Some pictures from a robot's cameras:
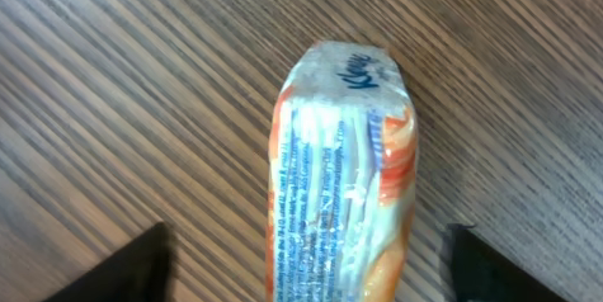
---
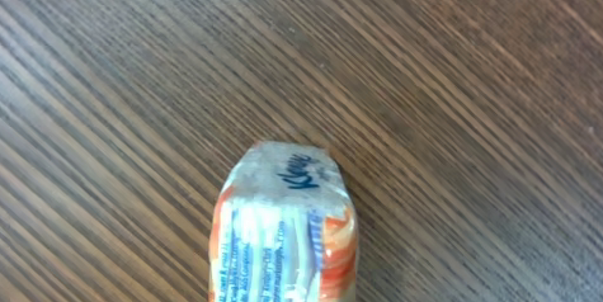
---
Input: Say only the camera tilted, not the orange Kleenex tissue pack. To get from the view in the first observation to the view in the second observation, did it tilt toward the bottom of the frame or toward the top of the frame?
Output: Toward the top of the frame.
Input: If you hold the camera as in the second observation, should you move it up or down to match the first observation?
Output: Down.
